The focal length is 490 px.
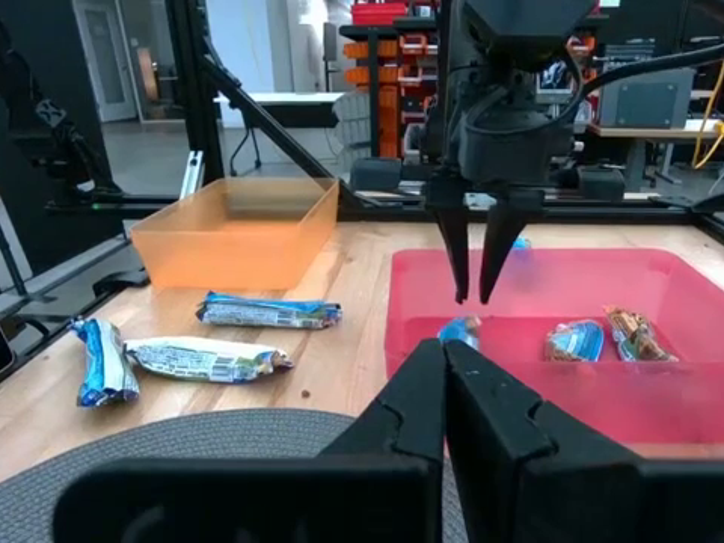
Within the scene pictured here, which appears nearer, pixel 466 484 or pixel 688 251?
pixel 466 484

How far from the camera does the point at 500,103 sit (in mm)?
290

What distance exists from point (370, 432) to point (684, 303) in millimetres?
420

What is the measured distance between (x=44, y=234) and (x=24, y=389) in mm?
2974

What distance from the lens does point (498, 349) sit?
0.411 m

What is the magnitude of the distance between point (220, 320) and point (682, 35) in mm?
4499

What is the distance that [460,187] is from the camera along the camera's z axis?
12.36 inches

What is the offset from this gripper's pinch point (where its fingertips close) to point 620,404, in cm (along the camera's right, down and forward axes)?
(14.0, 6.2, 17.7)

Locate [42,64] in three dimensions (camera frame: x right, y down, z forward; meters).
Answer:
(-1.667, -1.089, 2.656)

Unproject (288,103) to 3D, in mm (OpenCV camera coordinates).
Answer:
(-546, -1275, 3732)

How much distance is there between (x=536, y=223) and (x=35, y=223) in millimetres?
2978

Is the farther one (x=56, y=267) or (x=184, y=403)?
(x=56, y=267)

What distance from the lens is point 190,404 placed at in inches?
14.23

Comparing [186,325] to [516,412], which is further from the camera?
[186,325]

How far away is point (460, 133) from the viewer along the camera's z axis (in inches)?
11.30

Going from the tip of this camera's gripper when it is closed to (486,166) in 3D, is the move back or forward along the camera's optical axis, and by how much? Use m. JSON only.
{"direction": "forward", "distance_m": 0.159}

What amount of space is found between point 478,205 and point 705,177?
352.7 centimetres

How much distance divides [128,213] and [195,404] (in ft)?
1.784

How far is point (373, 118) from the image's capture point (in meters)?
2.551

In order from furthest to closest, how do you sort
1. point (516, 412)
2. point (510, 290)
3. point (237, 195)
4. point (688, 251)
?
point (237, 195)
point (688, 251)
point (510, 290)
point (516, 412)

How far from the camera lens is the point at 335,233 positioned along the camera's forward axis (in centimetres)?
70.5

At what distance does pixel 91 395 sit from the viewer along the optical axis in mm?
346

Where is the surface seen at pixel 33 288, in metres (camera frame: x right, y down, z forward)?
(-1.796, 0.095, 2.785)

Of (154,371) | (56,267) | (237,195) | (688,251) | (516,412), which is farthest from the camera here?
(56,267)

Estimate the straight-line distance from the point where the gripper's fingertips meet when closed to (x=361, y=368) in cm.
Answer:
29.4

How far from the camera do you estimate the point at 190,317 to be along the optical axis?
0.488 metres

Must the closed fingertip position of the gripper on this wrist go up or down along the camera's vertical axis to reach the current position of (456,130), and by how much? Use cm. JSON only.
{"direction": "up", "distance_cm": 10.9}
